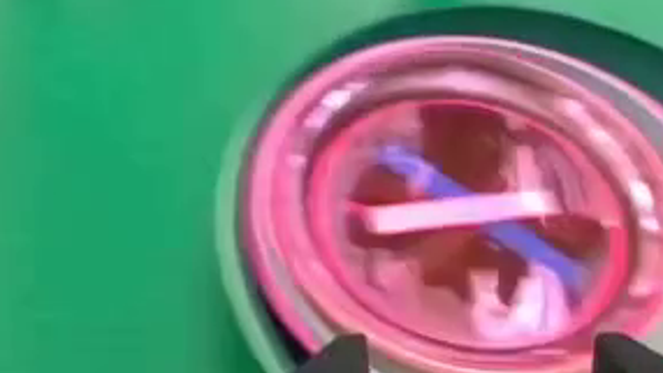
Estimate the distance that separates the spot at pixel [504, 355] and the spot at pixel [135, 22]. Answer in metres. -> Roughly 0.245 metres.
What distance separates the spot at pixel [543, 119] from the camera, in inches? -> Roughly 12.4 inches.
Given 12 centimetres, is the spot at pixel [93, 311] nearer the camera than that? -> No.
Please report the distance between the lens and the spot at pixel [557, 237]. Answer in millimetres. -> Roughly 284 millimetres.
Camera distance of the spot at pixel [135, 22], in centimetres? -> Roughly 38.3 centimetres.
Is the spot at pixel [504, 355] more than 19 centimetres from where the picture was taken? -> Yes.
